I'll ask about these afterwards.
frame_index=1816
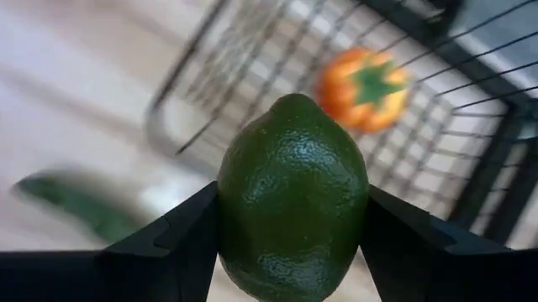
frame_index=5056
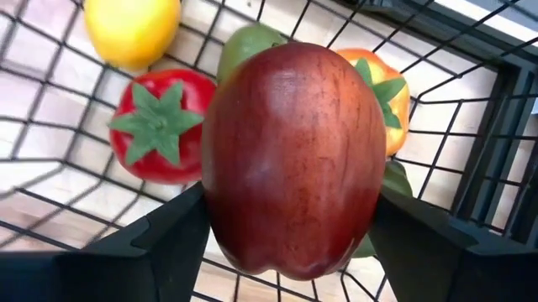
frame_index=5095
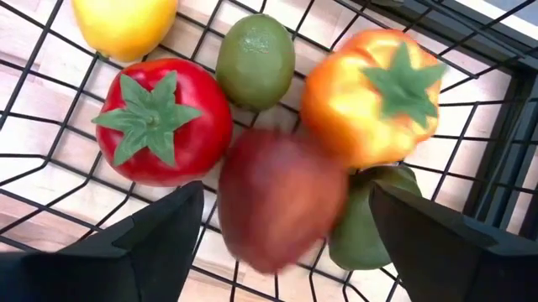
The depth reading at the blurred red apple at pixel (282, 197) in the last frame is 0.130m.
